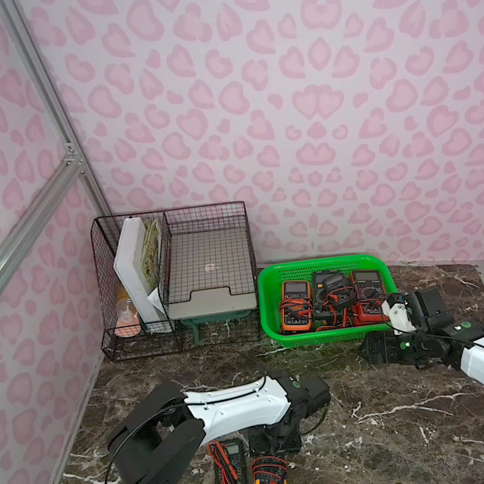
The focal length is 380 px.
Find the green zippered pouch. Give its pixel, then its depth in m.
(211, 273), 0.934 m
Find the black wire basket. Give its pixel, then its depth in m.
(151, 269), 0.976 m
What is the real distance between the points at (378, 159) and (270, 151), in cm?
28.2
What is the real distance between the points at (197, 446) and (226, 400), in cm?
8.3
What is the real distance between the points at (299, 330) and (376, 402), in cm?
26.7
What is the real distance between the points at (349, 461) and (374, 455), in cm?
5.8
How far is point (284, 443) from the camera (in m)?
0.747
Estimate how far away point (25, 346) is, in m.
0.797
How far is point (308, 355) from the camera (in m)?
1.024
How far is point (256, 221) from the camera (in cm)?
114.7
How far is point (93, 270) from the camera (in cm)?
98.1
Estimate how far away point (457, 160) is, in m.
0.997
